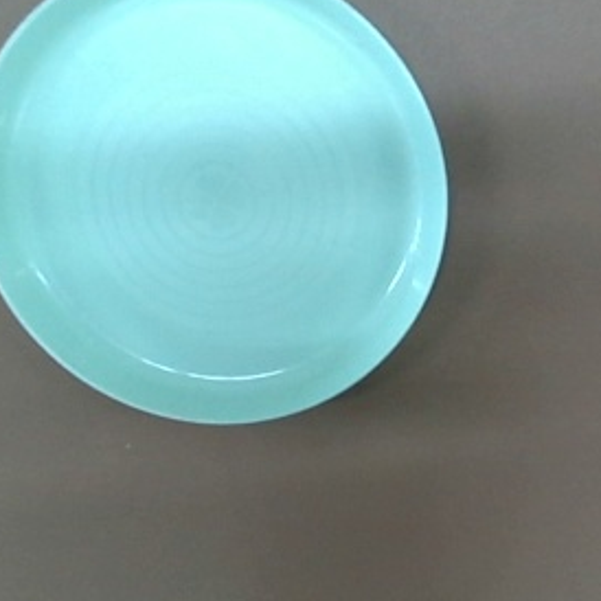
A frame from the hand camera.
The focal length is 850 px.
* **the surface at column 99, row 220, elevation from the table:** 0.0 inches
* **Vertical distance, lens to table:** 13.7 inches
